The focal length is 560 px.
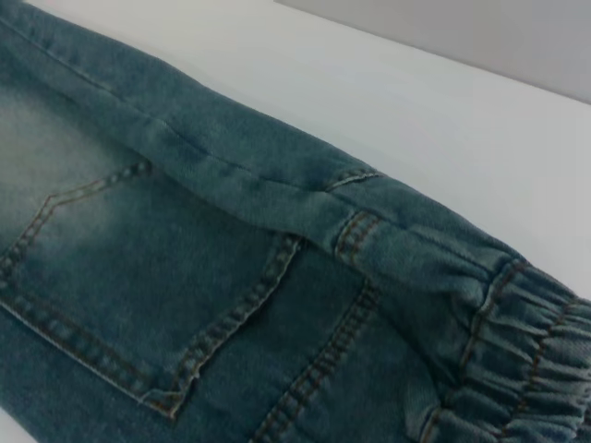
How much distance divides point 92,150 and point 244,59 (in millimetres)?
114

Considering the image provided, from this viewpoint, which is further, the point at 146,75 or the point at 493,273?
the point at 146,75

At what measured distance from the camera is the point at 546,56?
318 mm

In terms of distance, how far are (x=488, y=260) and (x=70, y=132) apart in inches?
9.71

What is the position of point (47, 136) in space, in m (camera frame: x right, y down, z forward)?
(-0.151, -0.051, 0.335)

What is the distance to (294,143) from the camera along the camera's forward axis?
0.307 meters

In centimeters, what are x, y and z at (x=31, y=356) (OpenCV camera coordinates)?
(-12.3, 6.1, 25.7)

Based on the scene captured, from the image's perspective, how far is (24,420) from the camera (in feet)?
0.802

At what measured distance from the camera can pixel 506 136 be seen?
0.314m

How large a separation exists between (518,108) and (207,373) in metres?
0.226

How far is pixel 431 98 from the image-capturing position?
0.334m

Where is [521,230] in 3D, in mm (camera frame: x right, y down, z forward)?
(109, 4, 281)

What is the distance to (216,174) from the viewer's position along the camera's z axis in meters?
0.303

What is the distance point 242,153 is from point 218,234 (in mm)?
52

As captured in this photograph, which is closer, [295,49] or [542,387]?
[542,387]

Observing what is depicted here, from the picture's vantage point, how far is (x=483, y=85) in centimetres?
33.7

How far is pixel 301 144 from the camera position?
30.6 cm

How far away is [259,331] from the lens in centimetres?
25.2

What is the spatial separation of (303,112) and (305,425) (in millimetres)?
186

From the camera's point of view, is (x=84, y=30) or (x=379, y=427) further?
(x=84, y=30)

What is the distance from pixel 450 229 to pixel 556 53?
135 mm
